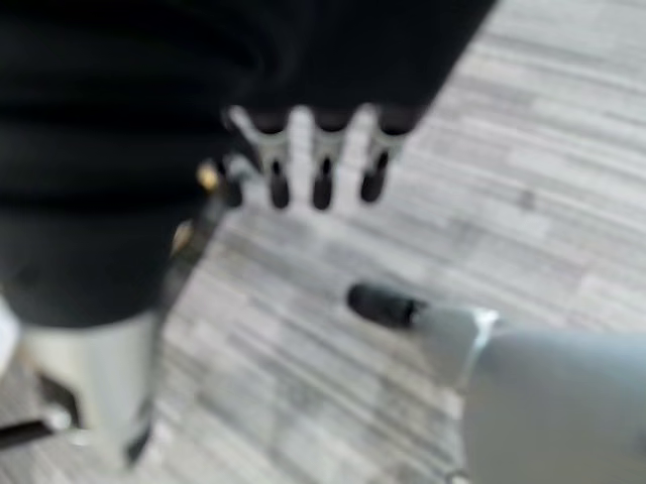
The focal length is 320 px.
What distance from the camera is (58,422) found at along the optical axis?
0.12 m

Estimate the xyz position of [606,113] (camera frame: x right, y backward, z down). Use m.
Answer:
(0.486, -0.513, -0.235)

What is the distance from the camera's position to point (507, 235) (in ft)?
1.70

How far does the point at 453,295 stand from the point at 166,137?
536 mm

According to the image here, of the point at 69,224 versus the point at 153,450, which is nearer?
the point at 69,224

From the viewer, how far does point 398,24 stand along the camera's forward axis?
0.219ft

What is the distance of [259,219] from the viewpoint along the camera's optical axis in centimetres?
66.1

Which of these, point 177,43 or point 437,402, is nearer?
point 177,43

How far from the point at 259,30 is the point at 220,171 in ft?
0.29

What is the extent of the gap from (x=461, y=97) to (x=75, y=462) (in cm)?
106.9

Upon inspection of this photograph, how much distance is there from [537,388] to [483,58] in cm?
66.0

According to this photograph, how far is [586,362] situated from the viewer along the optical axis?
0.404ft

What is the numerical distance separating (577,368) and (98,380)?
177 mm

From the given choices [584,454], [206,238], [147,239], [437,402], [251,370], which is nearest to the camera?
[147,239]

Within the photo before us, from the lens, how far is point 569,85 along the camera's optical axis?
537mm

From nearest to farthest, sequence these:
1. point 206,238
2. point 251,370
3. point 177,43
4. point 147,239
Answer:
point 177,43 < point 147,239 < point 251,370 < point 206,238

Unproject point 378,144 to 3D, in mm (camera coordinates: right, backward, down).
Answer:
(28, -129, -46)

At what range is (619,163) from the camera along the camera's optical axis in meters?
0.49

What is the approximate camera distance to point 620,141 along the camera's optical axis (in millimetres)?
500

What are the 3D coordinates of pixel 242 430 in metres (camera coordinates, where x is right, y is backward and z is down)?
(-0.117, -0.577, 0.312)

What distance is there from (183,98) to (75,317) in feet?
0.23

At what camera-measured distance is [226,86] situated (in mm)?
62

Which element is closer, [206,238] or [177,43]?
[177,43]
